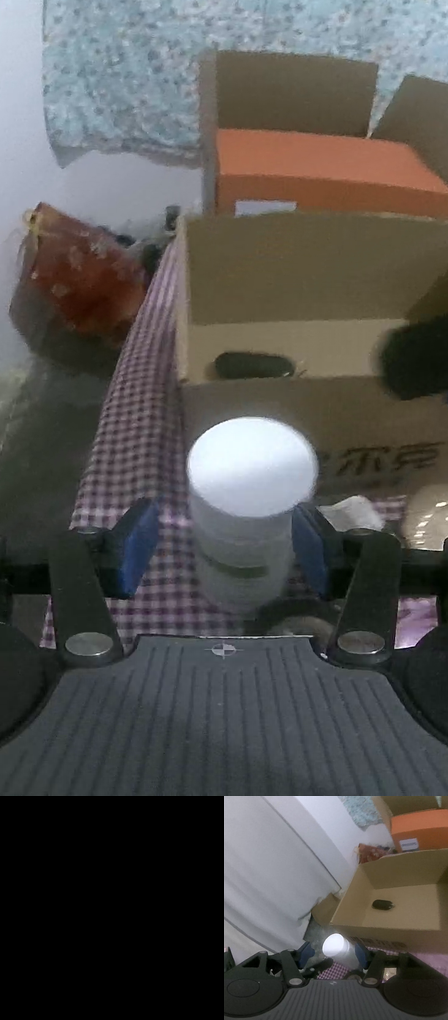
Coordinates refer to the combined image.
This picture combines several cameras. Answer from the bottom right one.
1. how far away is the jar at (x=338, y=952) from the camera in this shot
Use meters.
0.225
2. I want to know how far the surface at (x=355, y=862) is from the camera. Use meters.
1.120
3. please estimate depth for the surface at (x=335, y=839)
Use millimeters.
948
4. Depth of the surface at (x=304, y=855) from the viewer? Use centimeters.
109.7
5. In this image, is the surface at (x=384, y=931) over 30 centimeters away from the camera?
No.
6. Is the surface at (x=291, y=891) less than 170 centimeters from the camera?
Yes.
